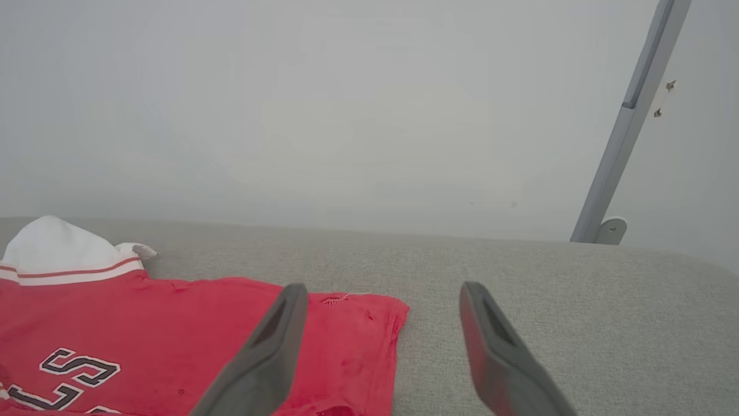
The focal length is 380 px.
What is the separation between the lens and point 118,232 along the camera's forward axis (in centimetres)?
48.3

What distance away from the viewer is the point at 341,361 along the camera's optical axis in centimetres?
29.0

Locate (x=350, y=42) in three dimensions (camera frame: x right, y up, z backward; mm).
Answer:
(-25, 215, -500)

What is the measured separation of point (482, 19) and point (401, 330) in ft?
1.264

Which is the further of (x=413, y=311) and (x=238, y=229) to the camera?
(x=238, y=229)

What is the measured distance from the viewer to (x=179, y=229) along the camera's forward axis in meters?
0.483

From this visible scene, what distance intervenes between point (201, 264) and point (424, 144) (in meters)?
0.346

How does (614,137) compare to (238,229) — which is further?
(614,137)

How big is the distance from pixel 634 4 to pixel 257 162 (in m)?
0.548

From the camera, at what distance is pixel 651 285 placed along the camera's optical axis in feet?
1.269

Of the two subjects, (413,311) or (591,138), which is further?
(591,138)

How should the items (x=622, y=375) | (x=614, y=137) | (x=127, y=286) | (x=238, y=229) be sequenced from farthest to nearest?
(x=614, y=137) → (x=238, y=229) → (x=127, y=286) → (x=622, y=375)

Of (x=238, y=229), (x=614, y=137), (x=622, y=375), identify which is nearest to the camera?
(x=622, y=375)

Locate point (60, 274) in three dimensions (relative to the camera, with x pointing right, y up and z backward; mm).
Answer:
(-313, -68, -374)

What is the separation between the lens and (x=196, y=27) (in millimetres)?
505

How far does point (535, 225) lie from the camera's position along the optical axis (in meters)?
0.628

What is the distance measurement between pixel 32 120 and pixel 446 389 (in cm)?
74.4

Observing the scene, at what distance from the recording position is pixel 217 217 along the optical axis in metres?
0.678

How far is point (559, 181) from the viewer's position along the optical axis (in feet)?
1.897

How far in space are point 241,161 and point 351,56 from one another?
245 millimetres

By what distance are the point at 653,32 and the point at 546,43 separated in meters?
0.169

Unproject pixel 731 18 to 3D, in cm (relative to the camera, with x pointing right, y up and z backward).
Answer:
(49.8, 26.1, -49.8)

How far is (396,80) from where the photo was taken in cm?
52.2
